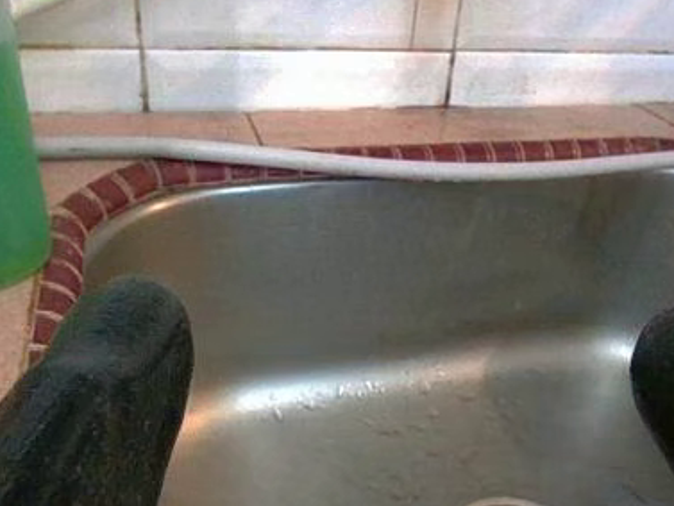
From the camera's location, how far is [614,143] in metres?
0.44

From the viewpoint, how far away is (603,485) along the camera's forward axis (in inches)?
16.01

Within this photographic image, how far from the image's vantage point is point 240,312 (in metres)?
0.40

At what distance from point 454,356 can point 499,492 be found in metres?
0.10

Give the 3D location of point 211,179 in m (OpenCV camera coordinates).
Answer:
(-0.064, -0.037, 0.371)

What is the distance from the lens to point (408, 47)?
0.45m

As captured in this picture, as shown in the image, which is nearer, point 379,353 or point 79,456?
point 79,456

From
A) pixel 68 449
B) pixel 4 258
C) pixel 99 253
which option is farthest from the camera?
pixel 99 253

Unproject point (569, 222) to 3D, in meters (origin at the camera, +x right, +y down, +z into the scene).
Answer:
(0.142, -0.019, 0.433)

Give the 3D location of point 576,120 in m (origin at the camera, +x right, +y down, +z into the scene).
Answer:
(0.159, -0.088, 0.473)

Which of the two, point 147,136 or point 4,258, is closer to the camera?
point 4,258

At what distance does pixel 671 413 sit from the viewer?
0.09 meters

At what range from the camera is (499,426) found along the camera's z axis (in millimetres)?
438

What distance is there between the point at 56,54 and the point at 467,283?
0.874ft

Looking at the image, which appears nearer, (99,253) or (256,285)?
(99,253)

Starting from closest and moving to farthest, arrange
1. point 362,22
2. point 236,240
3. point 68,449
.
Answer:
1. point 68,449
2. point 236,240
3. point 362,22

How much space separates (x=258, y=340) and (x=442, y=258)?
0.386ft

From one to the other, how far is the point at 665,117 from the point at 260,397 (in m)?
0.34

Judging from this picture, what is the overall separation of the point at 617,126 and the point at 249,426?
0.31m

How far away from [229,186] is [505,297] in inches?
7.52

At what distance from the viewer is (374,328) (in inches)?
17.16

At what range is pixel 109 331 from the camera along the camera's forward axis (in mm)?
85

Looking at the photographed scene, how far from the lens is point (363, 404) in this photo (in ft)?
1.45
